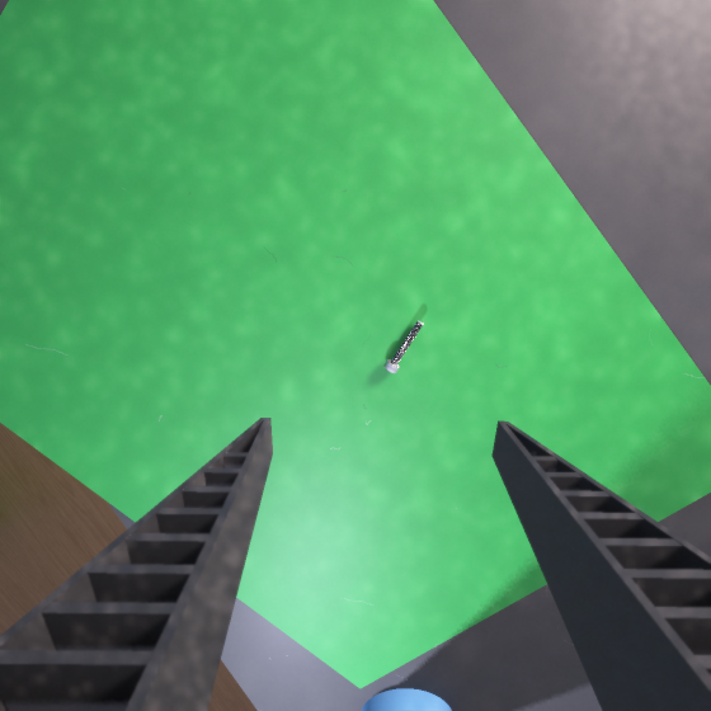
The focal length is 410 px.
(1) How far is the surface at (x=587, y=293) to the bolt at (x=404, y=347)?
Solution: about 11.3 centimeters
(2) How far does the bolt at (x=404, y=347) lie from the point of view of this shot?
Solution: about 25.5 centimeters
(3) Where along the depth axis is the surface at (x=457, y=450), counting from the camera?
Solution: about 28.8 centimeters
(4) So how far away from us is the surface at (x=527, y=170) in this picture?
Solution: about 22.4 centimeters
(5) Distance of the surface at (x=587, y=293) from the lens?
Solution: about 24.6 centimeters
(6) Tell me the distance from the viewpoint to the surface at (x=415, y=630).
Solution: about 35.3 centimeters
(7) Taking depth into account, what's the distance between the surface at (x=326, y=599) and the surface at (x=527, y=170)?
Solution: about 34.9 centimeters
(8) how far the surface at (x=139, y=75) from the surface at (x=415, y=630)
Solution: about 43.9 centimeters
